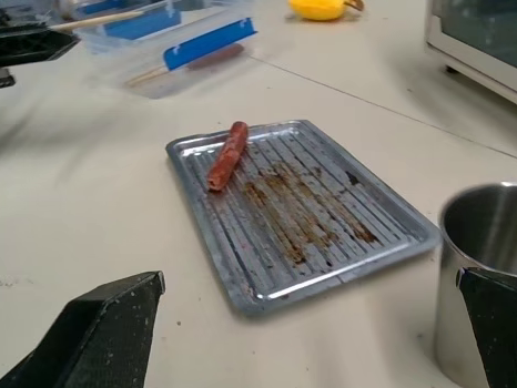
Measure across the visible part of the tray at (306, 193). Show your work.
True size ≈ 14.0 cm
Edge pixels: (201, 234), (367, 170)
Size in the image = √((367 - 201)² + (234 - 170)²) = 178 px
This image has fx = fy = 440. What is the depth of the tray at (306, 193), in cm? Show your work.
Depth = focal length × true size / size in the image = 440 × 14.0 / 178 = 34.6 cm
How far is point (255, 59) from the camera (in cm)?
58.5
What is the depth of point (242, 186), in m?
0.35
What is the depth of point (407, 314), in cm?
25.3
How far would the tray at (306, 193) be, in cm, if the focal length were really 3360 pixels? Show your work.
Depth = focal length × true size / size in the image = 3360 × 14.0 / 178 = 264.3 cm
